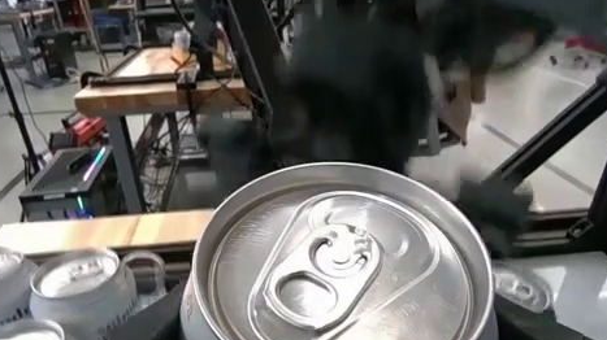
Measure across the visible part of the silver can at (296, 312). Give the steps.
True size ≈ 5.9 cm
Endpoints: (182, 312), (491, 312)
Size in pixels = 491 - 182 = 309 px
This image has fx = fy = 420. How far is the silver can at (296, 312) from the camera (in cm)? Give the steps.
Depth = focal length · true size / size in pixels = 420 · 5.9 / 309 = 8.0 cm
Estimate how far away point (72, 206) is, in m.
1.488
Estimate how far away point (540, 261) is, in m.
0.477
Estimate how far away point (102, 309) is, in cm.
25.3
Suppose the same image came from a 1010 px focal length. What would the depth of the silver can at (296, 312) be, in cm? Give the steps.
Depth = focal length · true size / size in pixels = 1010 · 5.9 / 309 = 19.3 cm
